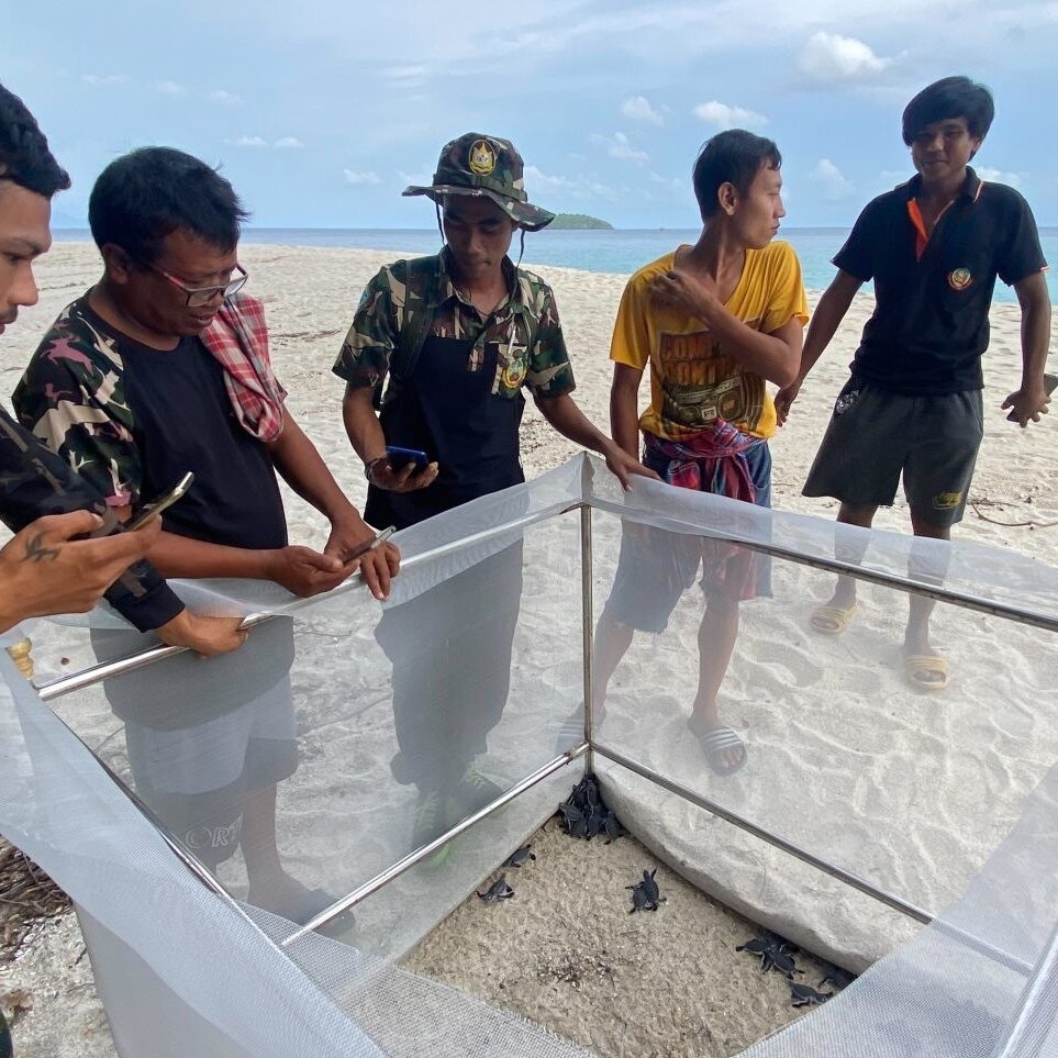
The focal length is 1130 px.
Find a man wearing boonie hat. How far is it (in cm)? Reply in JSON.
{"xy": [468, 442], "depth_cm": 262.7}
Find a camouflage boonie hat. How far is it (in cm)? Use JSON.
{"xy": [486, 178], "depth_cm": 244.8}
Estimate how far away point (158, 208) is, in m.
1.91
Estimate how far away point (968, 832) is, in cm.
232.5
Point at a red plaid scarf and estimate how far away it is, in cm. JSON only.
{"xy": [247, 366], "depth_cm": 217.6}
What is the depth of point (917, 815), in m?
2.39
